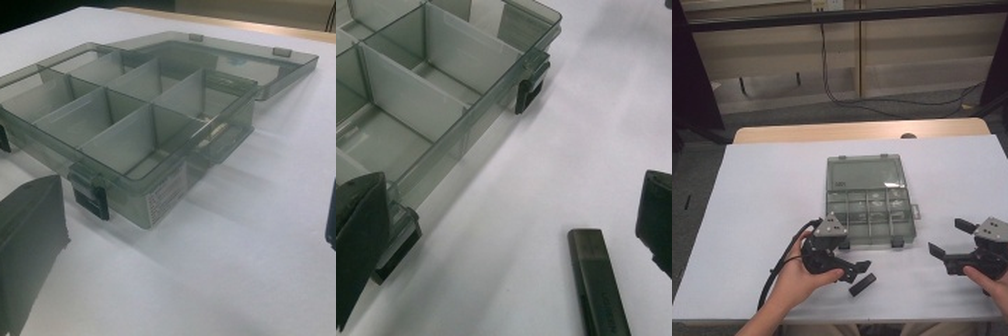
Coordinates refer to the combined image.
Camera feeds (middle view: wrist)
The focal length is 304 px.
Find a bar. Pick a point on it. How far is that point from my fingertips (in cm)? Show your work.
Where the fingertips would meet: at (511, 185), depth ≈ 11.2 cm
Bar: at (598, 287), depth ≈ 13.0 cm
Ahead = object depth − fingertip depth = 13.0 − 11.2 = 1.8 cm
Right of the fingertips ≈ 3.9 cm
Down from the fingertips ≈ 4.5 cm
Distance = √(ahead² + right² + down²) = √(1.8² + 3.9² + 4.5²) = 6.2 cm
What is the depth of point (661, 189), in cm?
8.0
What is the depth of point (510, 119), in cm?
18.4
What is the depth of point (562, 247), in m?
0.146
